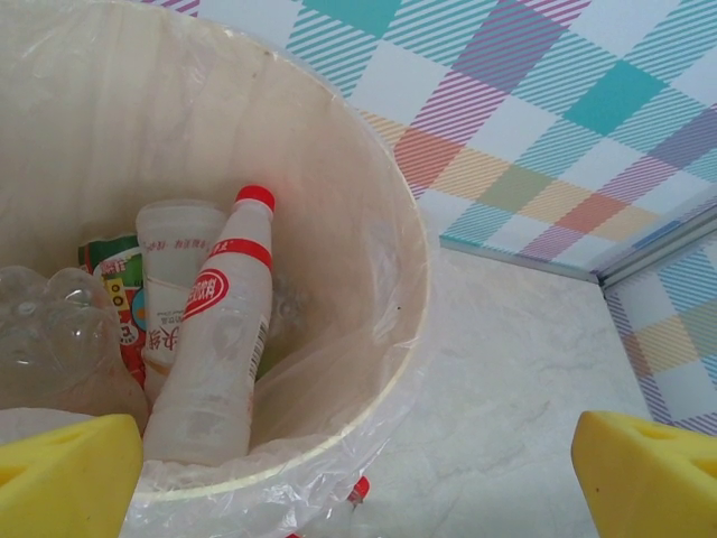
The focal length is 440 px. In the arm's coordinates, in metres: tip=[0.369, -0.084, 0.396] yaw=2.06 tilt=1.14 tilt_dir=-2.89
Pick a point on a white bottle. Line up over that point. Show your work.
White bottle: at (219, 359)
Where the gripper would land: (251, 495)
Gap right in the image ≈ -0.006 m
Gap up in the image ≈ 0.082 m
Image right, in the arm's axes = (cos(yaw), sin(yaw)) = (cos(2.06), sin(2.06)) = (-0.470, 0.883)
Image up, in the arm's axes = (-sin(yaw), cos(yaw)) = (-0.883, -0.470)
Move = gap right × image right + gap up × image up = -0.006 × (-0.470, 0.883) + 0.082 × (-0.883, -0.470) = (-0.070, -0.044) m
New position = tip + move = (0.369, -0.084) + (-0.070, -0.044) = (0.299, -0.128) m
Distance to move = √((-0.070)² + (-0.044)²) = 0.083 m
Already lined up (within 0.02 m)? 0.083 ≥ 0.02, so no
